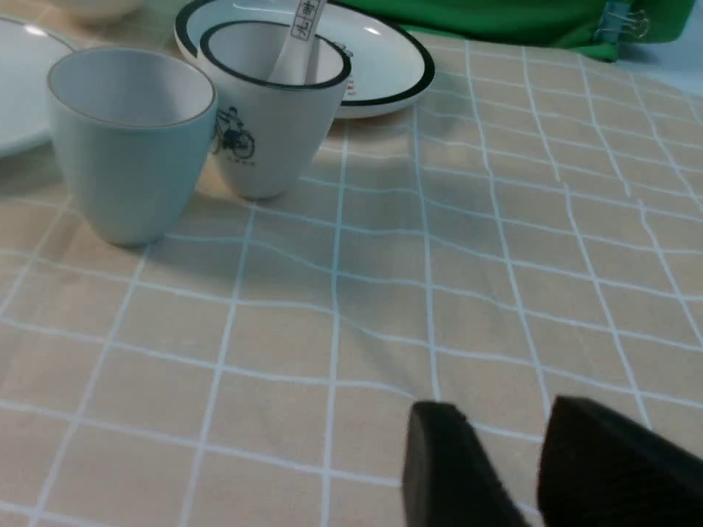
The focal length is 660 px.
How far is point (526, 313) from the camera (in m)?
0.340
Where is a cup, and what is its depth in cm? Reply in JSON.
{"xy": [131, 139], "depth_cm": 27.2}
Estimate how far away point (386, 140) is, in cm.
44.7
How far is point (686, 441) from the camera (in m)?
0.291
